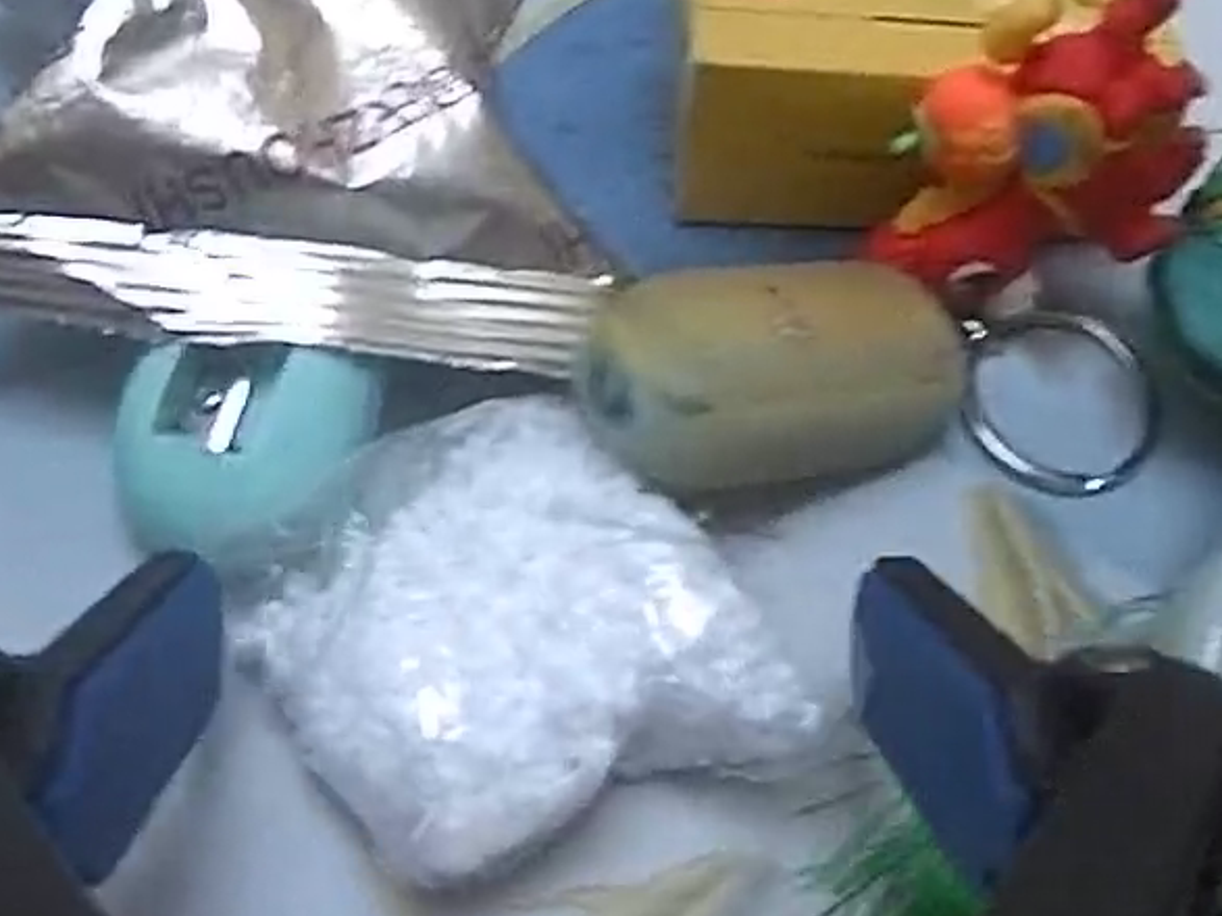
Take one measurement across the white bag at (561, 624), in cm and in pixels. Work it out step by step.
True span: about 5.1 cm
Endpoints: (325, 788), (700, 529)
Span in the image = sqrt((700 - 325)^2 + (788 - 529)^2) = 456 px
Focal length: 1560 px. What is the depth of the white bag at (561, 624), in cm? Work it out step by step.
Distance from the camera = focal length * true span / span in the image = 1560 * 5.1 / 456 = 17.4 cm
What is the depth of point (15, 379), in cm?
20.3
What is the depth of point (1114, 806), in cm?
7.6
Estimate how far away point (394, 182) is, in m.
0.188
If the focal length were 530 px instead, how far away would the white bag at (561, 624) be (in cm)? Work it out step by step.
Distance from the camera = focal length * true span / span in the image = 530 * 5.1 / 456 = 5.9 cm
